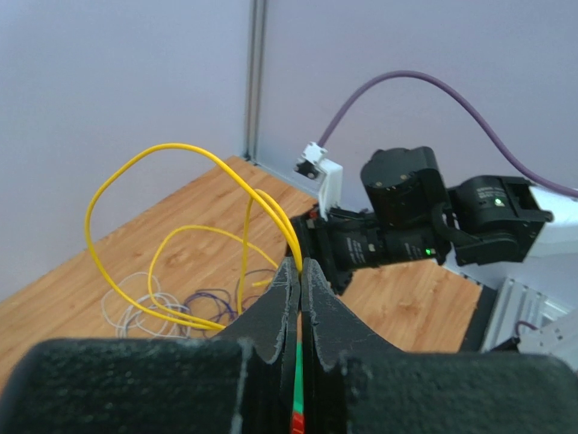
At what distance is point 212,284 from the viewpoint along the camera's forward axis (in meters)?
0.763

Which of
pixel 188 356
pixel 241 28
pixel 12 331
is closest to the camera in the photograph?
pixel 188 356

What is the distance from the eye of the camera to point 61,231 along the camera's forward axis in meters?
0.723

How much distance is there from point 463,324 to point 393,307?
0.142 metres

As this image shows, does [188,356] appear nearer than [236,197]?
Yes

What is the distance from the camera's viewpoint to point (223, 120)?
96.7 centimetres

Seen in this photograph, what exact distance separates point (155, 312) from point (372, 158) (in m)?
0.488

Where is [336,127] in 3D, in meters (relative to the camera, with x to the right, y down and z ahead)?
(0.111, -0.210, 0.917)

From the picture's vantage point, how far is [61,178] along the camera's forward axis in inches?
26.48

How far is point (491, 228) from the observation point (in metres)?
0.342

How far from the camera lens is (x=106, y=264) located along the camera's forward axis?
2.522 feet

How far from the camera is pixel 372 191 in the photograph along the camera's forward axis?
34.8cm

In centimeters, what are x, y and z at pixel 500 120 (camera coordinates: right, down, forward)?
(38.6, -17.6, 70.0)

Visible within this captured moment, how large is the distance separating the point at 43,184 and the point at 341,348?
0.715 meters

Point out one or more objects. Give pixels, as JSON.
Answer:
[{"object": "yellow cable", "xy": [156, 149]}]

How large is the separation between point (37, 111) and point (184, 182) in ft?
1.306

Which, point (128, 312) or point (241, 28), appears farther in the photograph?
point (241, 28)

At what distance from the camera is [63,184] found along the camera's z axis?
2.238 feet
